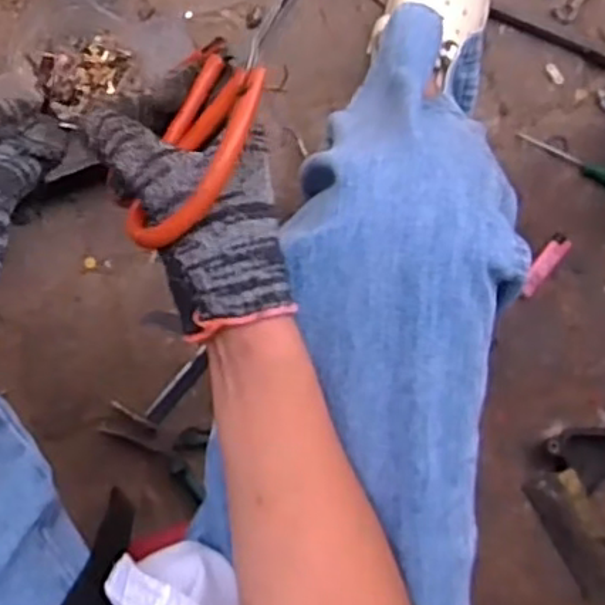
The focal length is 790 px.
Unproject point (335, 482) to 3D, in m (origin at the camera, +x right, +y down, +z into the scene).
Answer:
(0.016, 0.086, 0.398)

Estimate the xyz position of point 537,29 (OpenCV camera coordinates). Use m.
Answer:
(0.249, -0.293, 0.831)

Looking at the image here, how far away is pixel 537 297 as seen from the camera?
848 mm

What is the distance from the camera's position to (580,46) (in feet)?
2.726

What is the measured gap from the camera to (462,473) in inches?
17.33

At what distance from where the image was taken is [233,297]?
0.371m

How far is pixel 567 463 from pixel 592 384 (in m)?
0.089

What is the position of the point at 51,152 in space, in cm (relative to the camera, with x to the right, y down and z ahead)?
(-11.9, -7.2, 36.8)

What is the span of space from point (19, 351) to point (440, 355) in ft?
1.794

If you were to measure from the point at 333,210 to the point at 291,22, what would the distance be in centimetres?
48.1

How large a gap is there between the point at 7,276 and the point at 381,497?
531 mm

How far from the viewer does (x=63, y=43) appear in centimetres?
79.0

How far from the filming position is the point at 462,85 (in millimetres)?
659

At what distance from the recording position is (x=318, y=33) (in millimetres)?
829

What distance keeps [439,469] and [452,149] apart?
0.555ft

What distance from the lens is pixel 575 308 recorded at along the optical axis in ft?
2.776

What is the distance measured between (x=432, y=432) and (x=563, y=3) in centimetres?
61.4

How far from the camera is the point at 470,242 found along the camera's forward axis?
0.393 metres

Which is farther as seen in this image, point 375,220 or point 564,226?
point 564,226
